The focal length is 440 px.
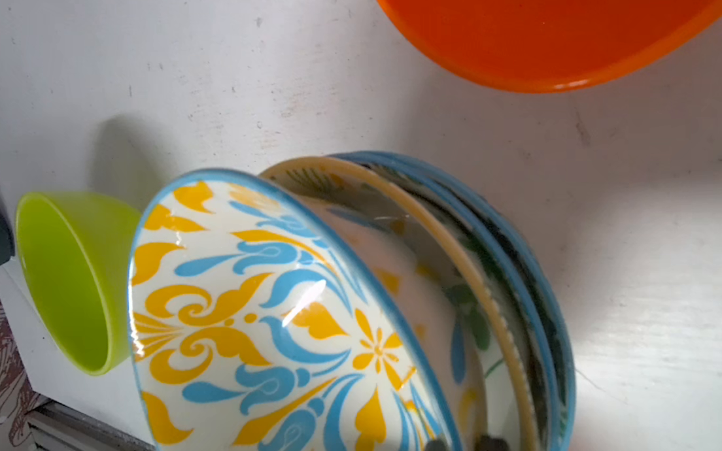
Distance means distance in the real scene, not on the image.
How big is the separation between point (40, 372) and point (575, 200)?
67.3 centimetres

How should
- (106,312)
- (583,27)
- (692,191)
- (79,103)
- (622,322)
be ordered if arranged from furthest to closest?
(79,103), (106,312), (622,322), (692,191), (583,27)

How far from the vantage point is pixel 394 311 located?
2.99 inches

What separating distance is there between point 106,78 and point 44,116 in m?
0.115

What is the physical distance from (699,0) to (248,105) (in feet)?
0.717

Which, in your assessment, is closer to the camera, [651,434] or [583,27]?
[583,27]

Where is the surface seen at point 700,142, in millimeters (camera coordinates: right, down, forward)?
(104, -24, 116)

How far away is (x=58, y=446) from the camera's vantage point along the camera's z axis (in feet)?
2.169

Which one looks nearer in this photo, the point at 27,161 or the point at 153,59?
the point at 153,59

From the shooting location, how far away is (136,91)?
32.2cm

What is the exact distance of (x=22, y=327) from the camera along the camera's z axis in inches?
24.48

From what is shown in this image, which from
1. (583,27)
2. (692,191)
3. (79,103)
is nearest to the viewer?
(583,27)

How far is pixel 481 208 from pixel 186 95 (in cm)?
23.2

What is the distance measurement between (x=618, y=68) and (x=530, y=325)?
2.17 inches

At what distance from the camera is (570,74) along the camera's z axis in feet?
0.290

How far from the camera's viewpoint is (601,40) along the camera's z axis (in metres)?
0.091

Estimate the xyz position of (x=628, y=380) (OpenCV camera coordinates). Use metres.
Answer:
(0.101, 0.055, 0.150)

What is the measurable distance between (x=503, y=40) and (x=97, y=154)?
1.155 ft

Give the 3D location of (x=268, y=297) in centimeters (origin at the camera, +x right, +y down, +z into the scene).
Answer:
(-2.9, 2.3, 16.2)

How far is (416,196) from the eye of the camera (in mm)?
103

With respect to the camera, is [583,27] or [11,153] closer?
[583,27]

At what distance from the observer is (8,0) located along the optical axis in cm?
40.6

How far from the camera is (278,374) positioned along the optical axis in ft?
0.543
